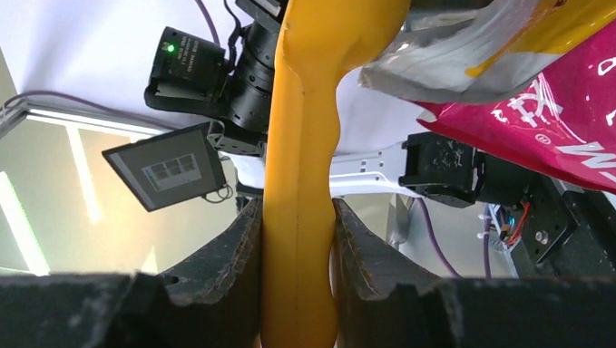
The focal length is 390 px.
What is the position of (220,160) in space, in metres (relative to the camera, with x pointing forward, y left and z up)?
(0.892, 0.202, 0.031)

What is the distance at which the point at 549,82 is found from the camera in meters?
0.178

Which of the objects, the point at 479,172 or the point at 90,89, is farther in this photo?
the point at 90,89

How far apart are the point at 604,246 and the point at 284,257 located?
37.2cm

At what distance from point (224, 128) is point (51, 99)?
2.195 feet

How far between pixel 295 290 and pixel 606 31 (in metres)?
0.159

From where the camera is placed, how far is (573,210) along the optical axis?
1.311 ft

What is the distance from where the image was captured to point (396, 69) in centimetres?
14.5

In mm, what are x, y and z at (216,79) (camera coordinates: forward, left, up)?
(324, 77, 80)

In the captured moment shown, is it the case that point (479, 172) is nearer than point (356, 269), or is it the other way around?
point (356, 269)

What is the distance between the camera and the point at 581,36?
0.145 meters

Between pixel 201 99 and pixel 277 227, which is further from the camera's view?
pixel 201 99

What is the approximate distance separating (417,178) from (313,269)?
0.369m

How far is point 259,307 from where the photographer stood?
0.100 m

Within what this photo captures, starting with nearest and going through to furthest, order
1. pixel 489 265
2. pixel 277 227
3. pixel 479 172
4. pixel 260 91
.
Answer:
pixel 277 227
pixel 260 91
pixel 479 172
pixel 489 265

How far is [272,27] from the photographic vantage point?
10.90 inches

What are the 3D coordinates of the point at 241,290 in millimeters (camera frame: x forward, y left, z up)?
(74, 12, -22)

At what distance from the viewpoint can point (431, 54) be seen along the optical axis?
0.134 m

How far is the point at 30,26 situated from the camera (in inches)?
28.35

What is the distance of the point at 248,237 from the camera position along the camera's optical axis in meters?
0.100

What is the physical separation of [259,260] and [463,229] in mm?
600

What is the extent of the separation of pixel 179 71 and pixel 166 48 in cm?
2.0

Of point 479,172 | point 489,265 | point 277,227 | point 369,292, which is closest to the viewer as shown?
point 369,292
